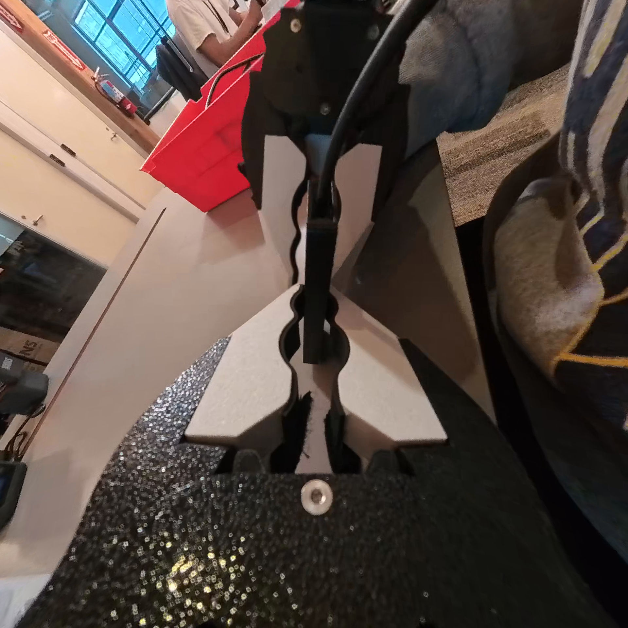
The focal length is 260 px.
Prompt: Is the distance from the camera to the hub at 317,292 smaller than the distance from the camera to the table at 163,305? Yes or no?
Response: yes

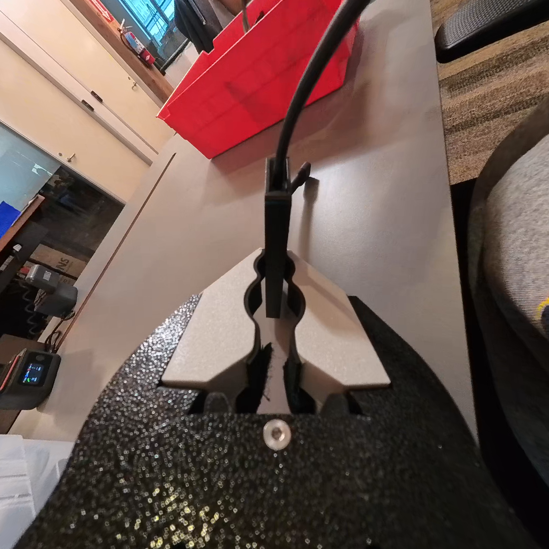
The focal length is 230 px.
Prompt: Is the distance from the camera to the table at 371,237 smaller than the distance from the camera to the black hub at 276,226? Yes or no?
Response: no

